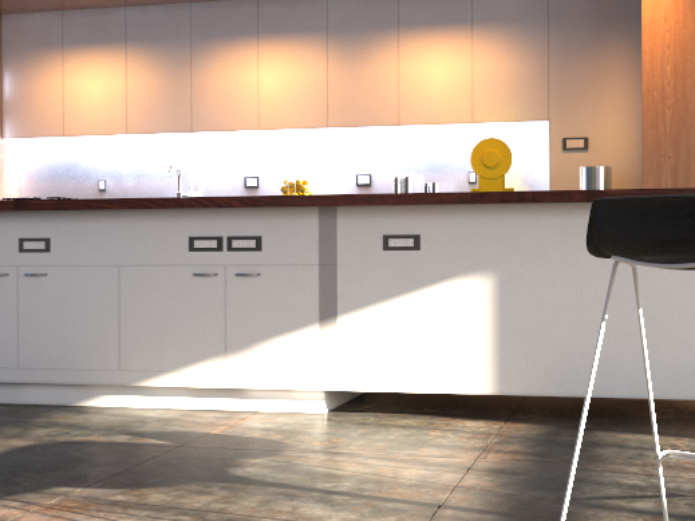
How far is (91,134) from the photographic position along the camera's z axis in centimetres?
834

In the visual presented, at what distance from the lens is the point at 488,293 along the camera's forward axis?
16.5 feet

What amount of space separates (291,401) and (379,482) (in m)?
1.64

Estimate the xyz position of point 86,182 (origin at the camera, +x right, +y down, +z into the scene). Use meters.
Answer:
(-1.90, -0.57, 8.61)

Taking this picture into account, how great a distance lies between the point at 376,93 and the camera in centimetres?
785

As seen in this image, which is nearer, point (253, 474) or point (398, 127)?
point (253, 474)

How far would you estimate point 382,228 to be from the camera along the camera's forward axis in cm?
513

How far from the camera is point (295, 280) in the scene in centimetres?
522

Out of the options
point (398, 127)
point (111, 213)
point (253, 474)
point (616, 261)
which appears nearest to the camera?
point (616, 261)

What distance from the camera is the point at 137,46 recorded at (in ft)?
27.1

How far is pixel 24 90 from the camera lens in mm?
8456

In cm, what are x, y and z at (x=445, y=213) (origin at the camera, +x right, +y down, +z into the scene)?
(42, -20, 506)

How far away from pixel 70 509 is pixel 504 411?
2.46 metres

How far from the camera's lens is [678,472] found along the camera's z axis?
3855 millimetres

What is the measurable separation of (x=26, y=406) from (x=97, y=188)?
10.9ft

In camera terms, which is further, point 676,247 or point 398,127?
point 398,127

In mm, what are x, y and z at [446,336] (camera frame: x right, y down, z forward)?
(422, 325, 5066)

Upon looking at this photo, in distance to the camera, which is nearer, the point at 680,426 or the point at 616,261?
the point at 616,261

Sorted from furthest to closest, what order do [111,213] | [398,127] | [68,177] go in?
[68,177], [398,127], [111,213]

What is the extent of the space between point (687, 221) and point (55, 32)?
6.90 m

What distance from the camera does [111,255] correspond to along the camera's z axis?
17.8 ft

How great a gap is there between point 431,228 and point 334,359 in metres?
0.72

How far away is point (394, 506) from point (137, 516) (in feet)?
2.35
